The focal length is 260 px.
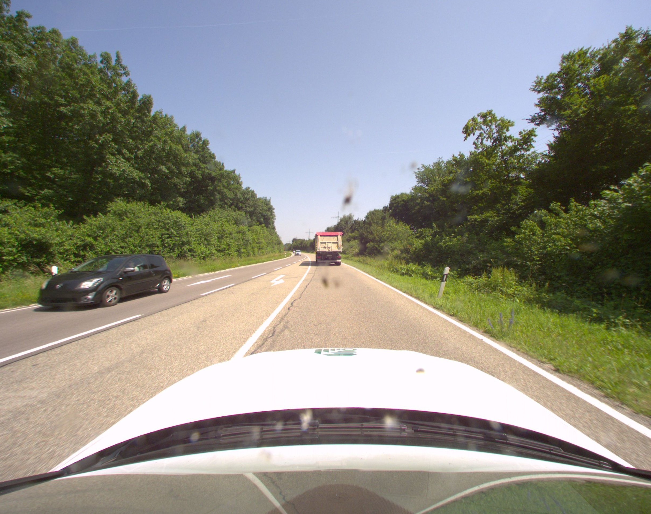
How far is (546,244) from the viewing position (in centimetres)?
943

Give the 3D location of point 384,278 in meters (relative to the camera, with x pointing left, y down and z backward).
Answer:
(-3.11, 1.13, -13.60)

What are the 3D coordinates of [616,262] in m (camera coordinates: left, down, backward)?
(-8.25, 0.14, -7.16)

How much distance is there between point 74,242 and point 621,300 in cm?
2228

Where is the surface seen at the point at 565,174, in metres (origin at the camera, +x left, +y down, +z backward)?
(-11.87, -4.06, -12.45)

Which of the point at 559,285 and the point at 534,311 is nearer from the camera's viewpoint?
the point at 534,311

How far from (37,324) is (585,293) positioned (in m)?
13.3

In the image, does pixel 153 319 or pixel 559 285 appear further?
pixel 559 285

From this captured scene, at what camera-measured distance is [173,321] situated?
18.9 feet

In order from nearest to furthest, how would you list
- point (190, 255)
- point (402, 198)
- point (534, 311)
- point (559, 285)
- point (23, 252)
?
1. point (534, 311)
2. point (559, 285)
3. point (23, 252)
4. point (190, 255)
5. point (402, 198)

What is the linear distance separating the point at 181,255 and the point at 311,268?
39.9 feet

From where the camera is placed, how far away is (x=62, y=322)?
229 inches

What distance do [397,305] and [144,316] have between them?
633cm

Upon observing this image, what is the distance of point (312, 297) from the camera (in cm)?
862

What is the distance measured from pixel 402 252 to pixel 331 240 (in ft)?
26.5

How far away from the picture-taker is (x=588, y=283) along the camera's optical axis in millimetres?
6860

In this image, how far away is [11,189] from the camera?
2328 cm

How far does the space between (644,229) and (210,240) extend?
2988 cm

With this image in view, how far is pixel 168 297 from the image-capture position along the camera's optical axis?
889 centimetres

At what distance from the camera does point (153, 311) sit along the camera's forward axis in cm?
681

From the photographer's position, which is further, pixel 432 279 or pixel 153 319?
pixel 432 279

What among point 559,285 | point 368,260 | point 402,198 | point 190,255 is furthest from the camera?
point 402,198

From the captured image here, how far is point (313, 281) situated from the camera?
43.0ft
